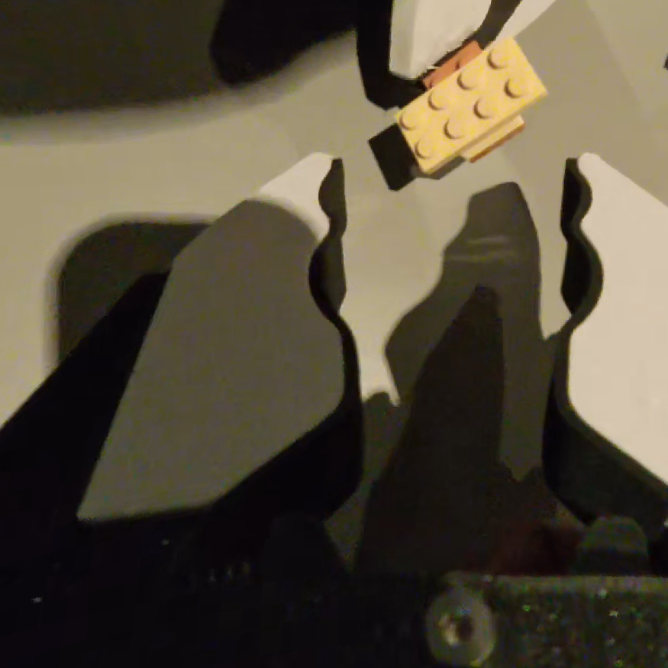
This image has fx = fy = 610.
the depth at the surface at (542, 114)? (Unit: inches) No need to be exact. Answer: 7 inches
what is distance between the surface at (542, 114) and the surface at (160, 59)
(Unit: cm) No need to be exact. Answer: 11 centimetres
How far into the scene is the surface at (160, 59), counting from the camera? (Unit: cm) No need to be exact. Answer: 16 centimetres
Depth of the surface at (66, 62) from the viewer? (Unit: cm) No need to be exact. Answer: 15 centimetres
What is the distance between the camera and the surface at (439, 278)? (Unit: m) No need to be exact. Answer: 0.16 metres
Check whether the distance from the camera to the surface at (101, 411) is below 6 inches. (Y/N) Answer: Y
